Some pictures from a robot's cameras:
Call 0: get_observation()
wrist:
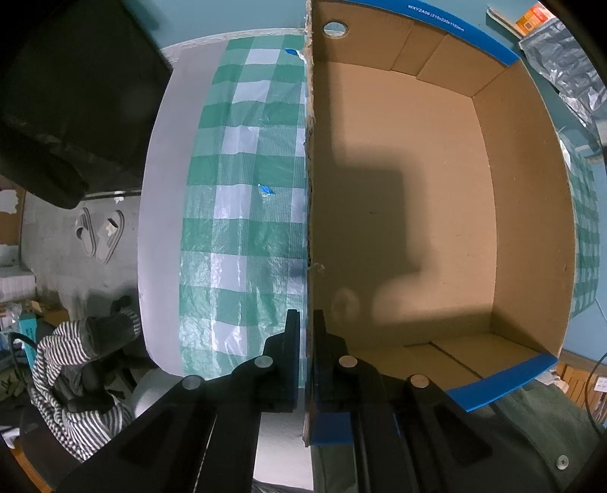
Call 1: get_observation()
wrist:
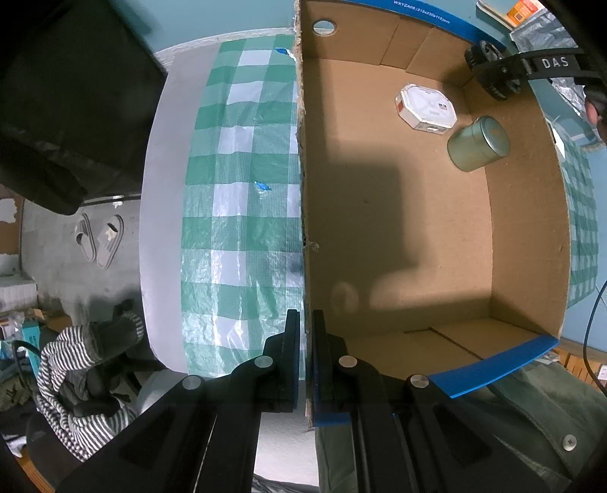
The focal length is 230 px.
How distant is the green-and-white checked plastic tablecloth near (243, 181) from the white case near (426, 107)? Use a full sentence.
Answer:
The Euclidean distance from the white case near (426, 107) to the green-and-white checked plastic tablecloth near (243, 181) measures 19.8 cm.
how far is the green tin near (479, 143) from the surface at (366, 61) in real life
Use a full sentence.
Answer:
The 3D distance between the surface at (366, 61) and the green tin near (479, 143) comes to 15.5 cm.
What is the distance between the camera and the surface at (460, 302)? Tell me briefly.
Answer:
The surface at (460, 302) sits 20.3 cm from the camera.
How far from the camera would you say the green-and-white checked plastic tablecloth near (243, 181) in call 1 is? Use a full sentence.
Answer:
The green-and-white checked plastic tablecloth near (243, 181) in call 1 is at a depth of 19.5 cm.
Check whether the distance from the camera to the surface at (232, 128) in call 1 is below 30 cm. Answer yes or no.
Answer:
Yes.
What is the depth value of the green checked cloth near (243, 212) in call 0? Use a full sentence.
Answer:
The camera is separated from the green checked cloth near (243, 212) in call 0 by 19.0 cm.
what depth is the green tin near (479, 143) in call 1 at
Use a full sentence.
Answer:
The green tin near (479, 143) in call 1 appears at a camera distance of 15.0 cm.
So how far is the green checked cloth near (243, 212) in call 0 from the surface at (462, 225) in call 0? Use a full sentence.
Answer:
As the crow flies, the green checked cloth near (243, 212) in call 0 to the surface at (462, 225) in call 0 is 21.3 cm.
